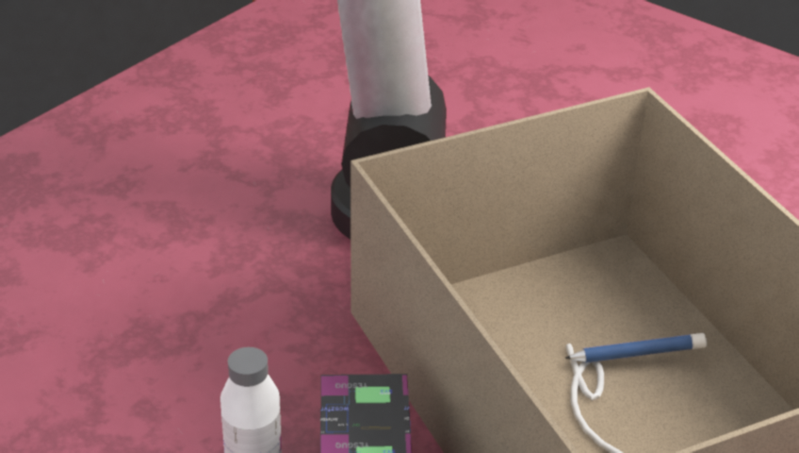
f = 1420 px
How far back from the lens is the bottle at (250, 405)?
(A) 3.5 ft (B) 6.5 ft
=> (A)
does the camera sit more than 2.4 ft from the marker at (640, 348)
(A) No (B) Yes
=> (B)
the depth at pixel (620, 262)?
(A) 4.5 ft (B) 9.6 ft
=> (A)
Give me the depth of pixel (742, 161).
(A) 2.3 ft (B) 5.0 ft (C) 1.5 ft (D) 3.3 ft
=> (B)
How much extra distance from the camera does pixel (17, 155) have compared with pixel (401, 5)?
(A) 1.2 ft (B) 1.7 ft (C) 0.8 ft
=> (C)
